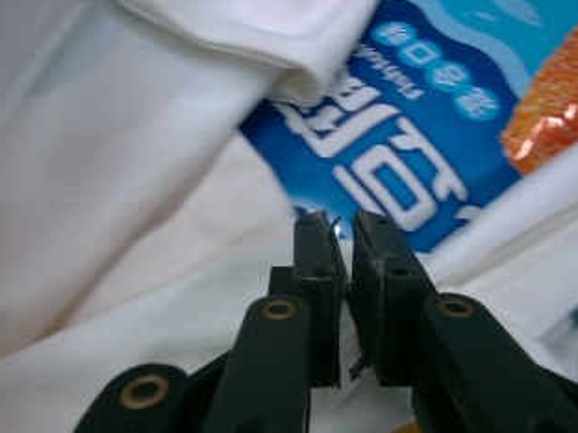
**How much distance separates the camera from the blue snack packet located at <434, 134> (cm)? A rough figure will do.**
15 centimetres

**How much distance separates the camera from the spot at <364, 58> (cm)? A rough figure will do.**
16 centimetres

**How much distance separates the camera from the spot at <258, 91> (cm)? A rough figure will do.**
15 centimetres

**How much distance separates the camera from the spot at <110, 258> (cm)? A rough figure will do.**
13 centimetres

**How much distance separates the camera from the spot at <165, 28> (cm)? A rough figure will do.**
14 centimetres

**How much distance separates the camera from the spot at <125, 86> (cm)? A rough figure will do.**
13 centimetres

